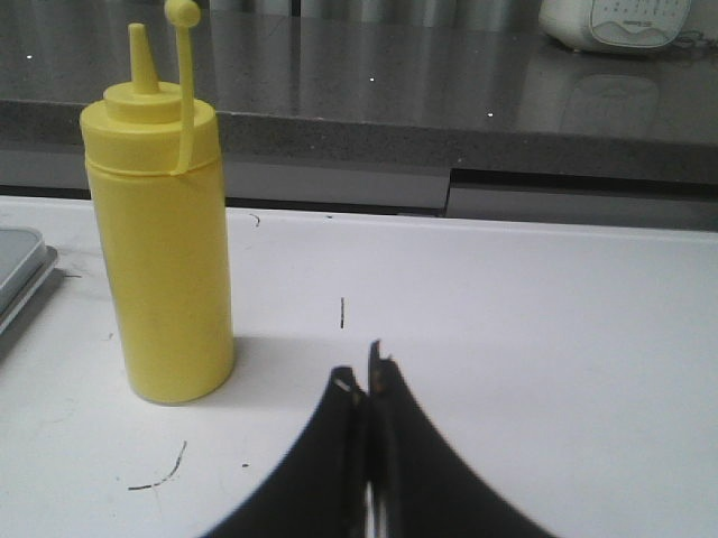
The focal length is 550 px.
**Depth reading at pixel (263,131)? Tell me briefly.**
49.5cm from the camera.

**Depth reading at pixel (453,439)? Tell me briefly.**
31.1cm from the camera.

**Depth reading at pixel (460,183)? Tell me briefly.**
54.1cm from the camera.

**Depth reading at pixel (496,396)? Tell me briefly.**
34.2cm from the camera.

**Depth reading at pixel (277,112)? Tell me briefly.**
49.7cm from the camera.

